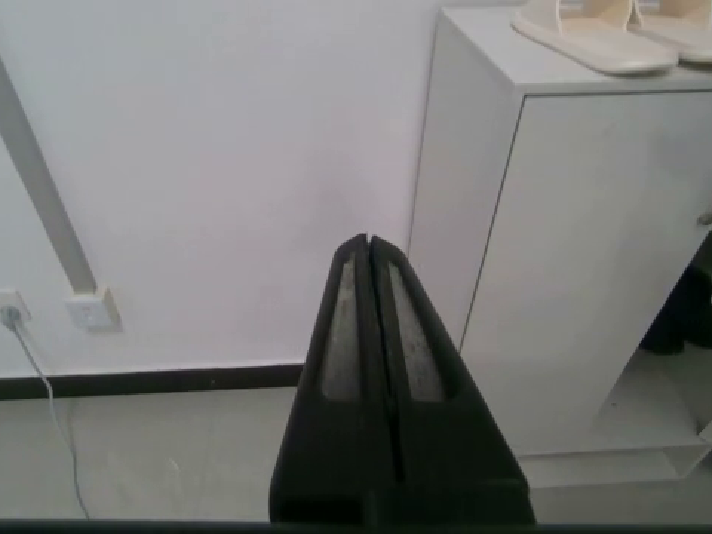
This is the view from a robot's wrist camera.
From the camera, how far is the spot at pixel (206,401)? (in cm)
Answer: 87.2 centimeters.
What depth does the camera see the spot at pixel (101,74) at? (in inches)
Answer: 21.3 inches.
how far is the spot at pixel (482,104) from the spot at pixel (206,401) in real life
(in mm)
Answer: 707 millimeters.
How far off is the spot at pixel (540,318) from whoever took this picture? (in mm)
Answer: 531 millimeters.
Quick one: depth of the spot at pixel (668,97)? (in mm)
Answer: 385 millimeters.
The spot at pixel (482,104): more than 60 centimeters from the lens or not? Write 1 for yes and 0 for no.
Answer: 0
